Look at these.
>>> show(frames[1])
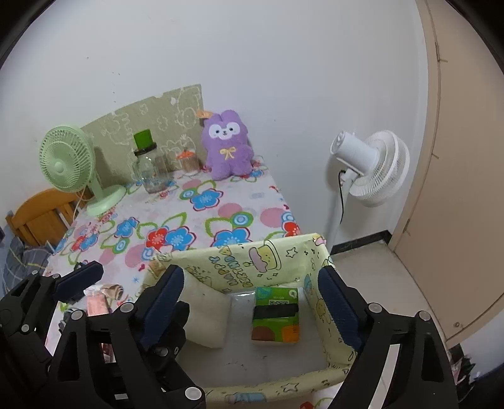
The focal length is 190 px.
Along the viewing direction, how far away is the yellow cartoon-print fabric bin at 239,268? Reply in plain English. Somewhere near 21.6 centimetres.
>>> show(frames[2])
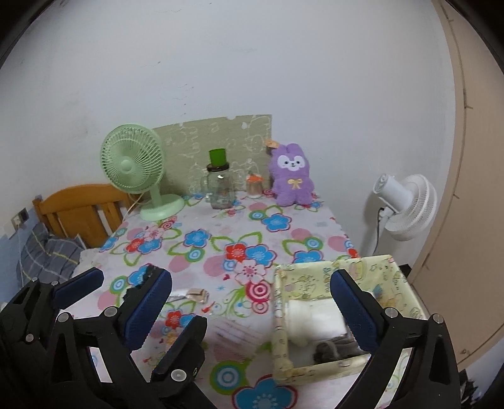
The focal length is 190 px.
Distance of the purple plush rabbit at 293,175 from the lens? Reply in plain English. Its depth is about 58.6 centimetres.
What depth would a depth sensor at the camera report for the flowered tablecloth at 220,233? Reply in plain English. Approximately 50.3 centimetres.
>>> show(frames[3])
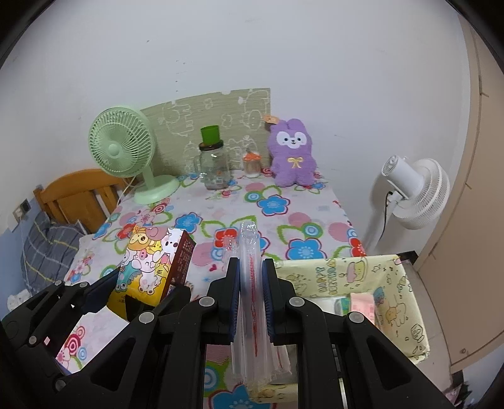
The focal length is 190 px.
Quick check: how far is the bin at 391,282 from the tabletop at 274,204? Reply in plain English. That's roughly 33.5 centimetres.
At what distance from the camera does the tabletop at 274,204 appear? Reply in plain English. Roughly 48.5 centimetres.
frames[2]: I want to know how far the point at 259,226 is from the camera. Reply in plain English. 52.2 centimetres from the camera.
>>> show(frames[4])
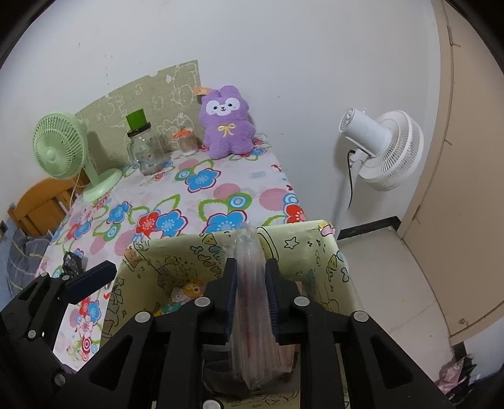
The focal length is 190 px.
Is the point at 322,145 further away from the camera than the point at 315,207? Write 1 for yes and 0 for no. 0
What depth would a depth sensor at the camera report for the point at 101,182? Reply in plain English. 48.7 centimetres or so.
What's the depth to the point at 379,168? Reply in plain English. 46.7 centimetres.
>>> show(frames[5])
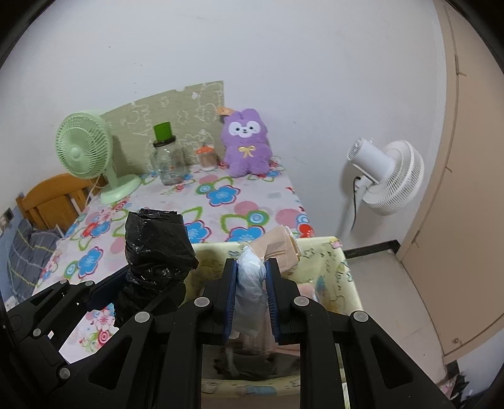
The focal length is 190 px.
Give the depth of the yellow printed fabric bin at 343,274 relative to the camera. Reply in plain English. It's roughly 16.8 centimetres from the lens.
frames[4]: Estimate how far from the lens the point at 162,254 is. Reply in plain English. I'd estimate 17.1 centimetres.
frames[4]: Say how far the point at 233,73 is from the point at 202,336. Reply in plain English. About 61.1 centimetres apart.
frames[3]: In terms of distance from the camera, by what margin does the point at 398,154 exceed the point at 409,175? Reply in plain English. Just about 13.1 centimetres.
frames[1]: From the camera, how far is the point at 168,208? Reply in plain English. The point at 168,208 sits about 45.4 centimetres away.
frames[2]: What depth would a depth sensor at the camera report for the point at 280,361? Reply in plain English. The camera is 14.6 centimetres from the point at 280,361.
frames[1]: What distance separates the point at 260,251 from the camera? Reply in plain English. It's roughly 20.4 centimetres from the lens.
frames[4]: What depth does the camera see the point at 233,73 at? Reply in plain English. Looks like 45.7 centimetres.
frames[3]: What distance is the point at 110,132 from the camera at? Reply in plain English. The point at 110,132 sits about 36.4 centimetres away.
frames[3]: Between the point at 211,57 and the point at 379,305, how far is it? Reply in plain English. approx 72.9 centimetres
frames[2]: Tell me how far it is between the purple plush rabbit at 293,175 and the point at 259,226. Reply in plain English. About 20.0 centimetres apart.
